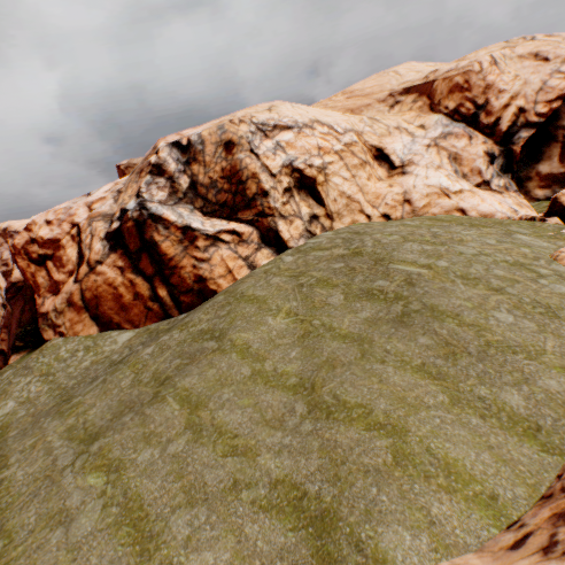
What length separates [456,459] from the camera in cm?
970

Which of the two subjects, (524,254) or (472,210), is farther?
(472,210)

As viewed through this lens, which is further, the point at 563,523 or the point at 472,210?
the point at 472,210

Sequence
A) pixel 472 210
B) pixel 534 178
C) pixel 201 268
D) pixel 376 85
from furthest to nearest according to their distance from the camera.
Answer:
pixel 376 85 > pixel 534 178 > pixel 472 210 > pixel 201 268

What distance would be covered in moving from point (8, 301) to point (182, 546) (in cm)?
3938

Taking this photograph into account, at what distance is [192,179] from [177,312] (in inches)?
406

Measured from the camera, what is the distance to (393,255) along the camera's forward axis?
66.2ft

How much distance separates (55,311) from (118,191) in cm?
1117

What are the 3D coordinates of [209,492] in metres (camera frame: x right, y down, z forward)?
(-1.98, 5.54, 10.28)

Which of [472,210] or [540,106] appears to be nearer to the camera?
[472,210]

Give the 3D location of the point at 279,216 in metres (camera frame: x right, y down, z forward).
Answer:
(-0.25, -4.74, 25.68)

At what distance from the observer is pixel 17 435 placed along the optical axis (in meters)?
17.6

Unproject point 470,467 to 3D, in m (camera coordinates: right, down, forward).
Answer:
(4.48, 4.40, 9.54)

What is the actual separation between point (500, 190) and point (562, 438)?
2839 cm

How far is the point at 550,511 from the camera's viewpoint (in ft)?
25.1

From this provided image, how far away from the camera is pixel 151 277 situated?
87.3 ft

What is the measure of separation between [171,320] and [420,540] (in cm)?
2102

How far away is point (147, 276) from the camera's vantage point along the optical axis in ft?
87.5

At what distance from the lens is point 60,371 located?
24.9 metres

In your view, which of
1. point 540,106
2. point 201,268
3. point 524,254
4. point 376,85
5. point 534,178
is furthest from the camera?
point 376,85

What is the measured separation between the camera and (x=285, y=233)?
2561cm

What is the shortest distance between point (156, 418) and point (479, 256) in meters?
16.7

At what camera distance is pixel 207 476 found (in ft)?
35.4
